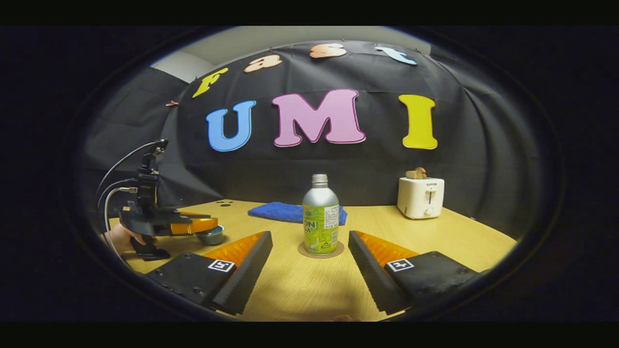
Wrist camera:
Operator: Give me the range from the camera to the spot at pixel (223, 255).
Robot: Estimated at 9 cm.
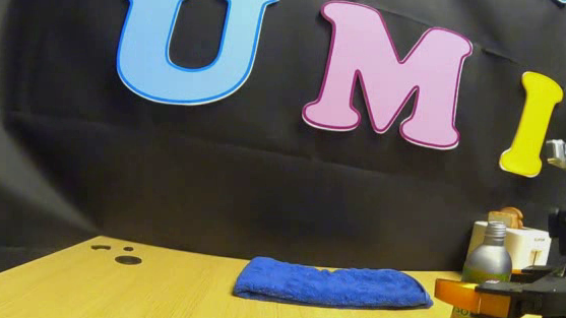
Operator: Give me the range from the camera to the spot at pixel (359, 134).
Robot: Estimated at 64 cm.
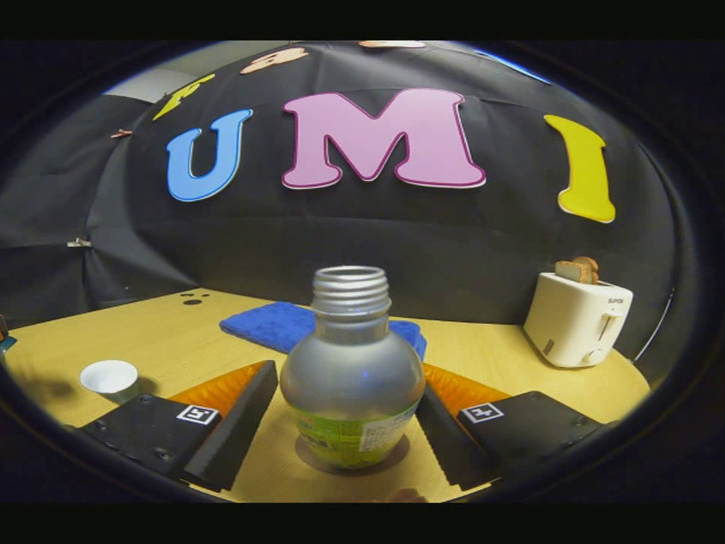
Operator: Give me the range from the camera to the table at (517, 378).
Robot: Estimated at 26 cm.
